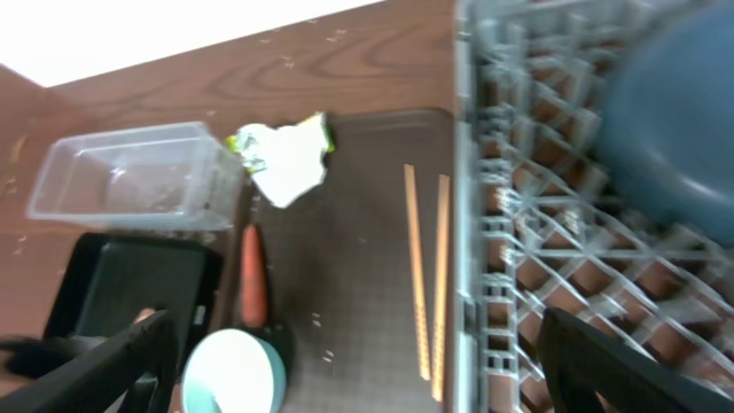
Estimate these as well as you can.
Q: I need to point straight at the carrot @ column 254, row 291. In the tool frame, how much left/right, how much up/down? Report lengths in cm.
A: left by 13.6cm / down by 21.5cm
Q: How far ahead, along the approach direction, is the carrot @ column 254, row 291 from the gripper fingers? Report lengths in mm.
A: about 297mm
